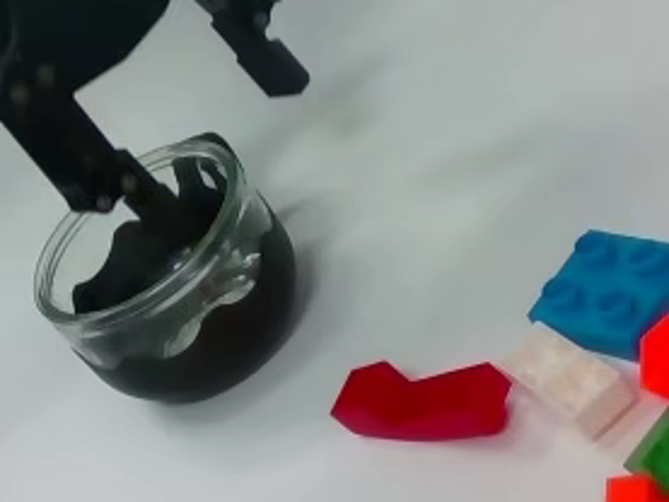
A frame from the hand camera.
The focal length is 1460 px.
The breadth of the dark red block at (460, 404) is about 0.6 inches.
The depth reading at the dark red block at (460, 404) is 14.9 inches.
